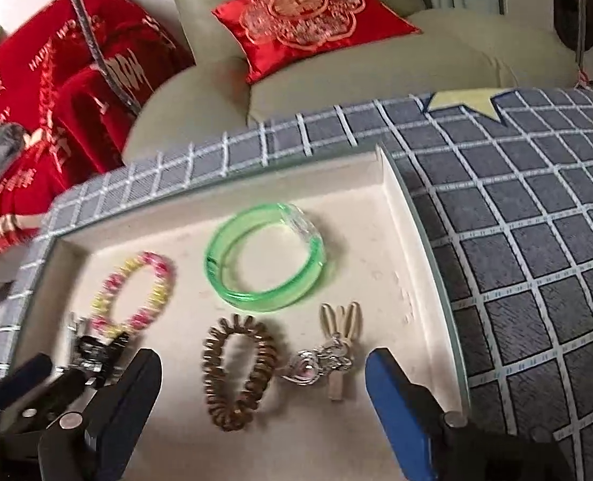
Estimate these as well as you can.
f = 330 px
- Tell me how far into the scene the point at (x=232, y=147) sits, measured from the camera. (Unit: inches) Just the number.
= 12.3
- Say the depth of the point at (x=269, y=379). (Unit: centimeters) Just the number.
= 15.1
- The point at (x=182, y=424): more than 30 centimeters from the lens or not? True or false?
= false
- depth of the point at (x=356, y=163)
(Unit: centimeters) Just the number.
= 21.3
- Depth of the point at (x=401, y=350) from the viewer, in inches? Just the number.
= 6.1
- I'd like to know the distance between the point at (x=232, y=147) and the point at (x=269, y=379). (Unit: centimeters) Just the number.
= 23.2
